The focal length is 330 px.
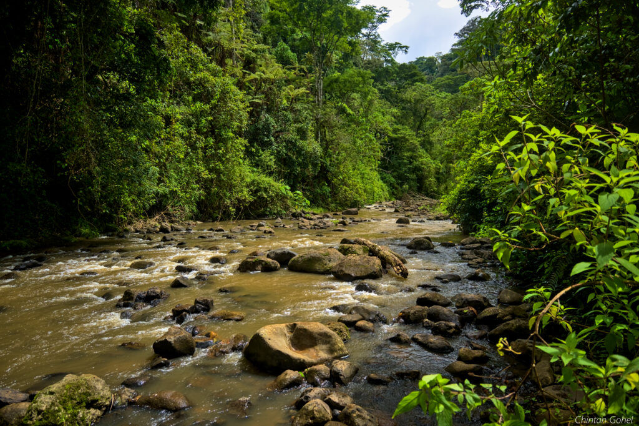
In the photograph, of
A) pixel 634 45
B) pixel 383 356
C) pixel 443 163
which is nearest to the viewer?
pixel 634 45

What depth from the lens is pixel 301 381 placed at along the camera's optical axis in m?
3.53

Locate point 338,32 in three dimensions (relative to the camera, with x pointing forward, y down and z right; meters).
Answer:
(23.20, -12.81, 1.35)

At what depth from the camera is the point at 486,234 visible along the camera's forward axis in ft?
29.6

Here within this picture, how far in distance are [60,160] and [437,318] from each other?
11.9 metres

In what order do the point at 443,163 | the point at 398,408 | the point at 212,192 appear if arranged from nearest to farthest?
the point at 398,408, the point at 212,192, the point at 443,163

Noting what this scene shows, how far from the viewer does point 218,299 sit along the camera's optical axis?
608 centimetres

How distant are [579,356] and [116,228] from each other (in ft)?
47.0

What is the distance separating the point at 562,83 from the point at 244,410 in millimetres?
4918

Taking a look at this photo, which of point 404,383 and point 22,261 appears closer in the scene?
point 404,383

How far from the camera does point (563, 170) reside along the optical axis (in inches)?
63.9

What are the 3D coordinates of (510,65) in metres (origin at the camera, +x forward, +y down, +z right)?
(4.89, -2.21, 2.87)

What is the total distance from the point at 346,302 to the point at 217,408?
3.18 metres

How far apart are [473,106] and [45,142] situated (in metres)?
24.2

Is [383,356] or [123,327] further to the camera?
[123,327]

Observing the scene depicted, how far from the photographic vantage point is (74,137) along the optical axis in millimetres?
8258

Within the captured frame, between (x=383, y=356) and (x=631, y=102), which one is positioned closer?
(x=631, y=102)

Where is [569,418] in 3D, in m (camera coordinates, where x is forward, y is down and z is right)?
(2.35, 1.48, 1.80)

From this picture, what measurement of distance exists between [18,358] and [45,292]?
9.41ft

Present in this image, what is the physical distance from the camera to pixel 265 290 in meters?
6.62

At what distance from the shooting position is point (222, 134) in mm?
16250

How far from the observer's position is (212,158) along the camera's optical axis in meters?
16.1

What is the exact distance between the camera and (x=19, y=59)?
877 cm
